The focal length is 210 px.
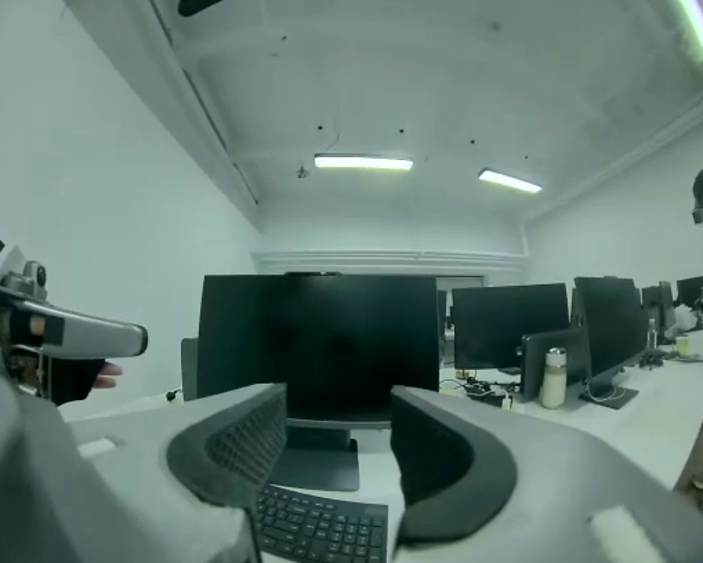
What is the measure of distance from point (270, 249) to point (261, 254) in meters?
0.326

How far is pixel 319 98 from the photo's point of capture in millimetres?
2003

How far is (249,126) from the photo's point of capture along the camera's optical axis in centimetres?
225.4

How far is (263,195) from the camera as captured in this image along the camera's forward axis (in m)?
3.712

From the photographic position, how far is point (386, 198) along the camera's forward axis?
152.99 inches

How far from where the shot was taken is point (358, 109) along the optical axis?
2178mm

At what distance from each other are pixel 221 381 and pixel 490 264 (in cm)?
450.4

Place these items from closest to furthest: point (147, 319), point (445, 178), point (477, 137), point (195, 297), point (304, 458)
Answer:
point (304, 458), point (147, 319), point (195, 297), point (477, 137), point (445, 178)

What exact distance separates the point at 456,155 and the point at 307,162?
2.328m

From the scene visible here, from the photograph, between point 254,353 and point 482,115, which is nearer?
point 254,353

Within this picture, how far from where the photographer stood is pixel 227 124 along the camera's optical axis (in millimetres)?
2156

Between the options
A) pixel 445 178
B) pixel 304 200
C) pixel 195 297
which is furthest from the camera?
pixel 304 200

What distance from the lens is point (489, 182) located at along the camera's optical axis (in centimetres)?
330.4

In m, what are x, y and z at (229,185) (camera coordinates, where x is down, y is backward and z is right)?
(-1.466, -2.700, -1.811)

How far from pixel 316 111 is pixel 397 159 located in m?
1.173

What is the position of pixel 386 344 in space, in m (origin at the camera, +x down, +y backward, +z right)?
(0.128, -0.414, 0.071)

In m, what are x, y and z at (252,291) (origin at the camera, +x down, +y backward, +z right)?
(0.022, -0.428, -0.218)

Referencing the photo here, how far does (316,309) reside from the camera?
1.391 feet

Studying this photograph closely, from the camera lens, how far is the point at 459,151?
273.2cm

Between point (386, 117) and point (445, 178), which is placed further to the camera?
point (445, 178)

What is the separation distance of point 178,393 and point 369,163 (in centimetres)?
272.8

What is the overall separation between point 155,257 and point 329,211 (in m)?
2.968
